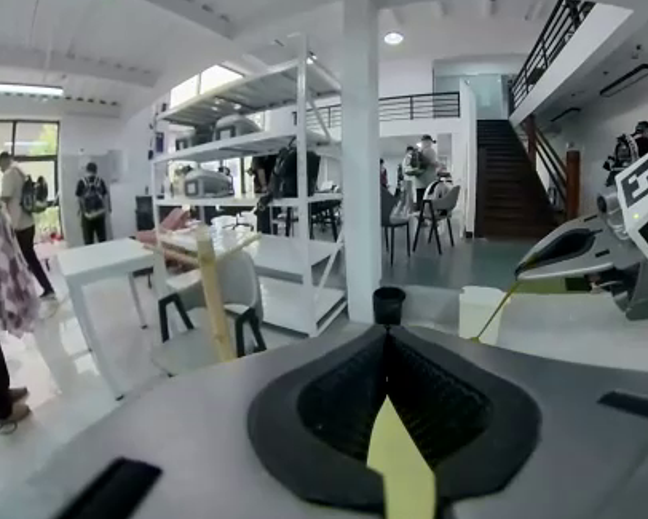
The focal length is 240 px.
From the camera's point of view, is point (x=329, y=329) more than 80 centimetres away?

yep

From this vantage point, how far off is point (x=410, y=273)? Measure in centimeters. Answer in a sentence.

From where the picture was taken, point (x=410, y=273) is about 218 centimetres away.

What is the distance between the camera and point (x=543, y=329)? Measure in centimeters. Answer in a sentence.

From where the picture was taken, point (x=543, y=329) is about 139 centimetres away.

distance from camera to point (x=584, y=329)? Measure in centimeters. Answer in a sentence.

The range from the camera to point (x=584, y=329) is 123 centimetres.

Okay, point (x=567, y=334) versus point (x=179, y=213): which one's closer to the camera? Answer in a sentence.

Point (x=567, y=334) and point (x=179, y=213) differ in depth, and the closer of them is point (x=567, y=334).

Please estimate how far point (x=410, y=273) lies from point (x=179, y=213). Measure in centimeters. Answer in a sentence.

The straight-line distance between point (x=410, y=273) and point (x=179, y=213) is 302 centimetres.

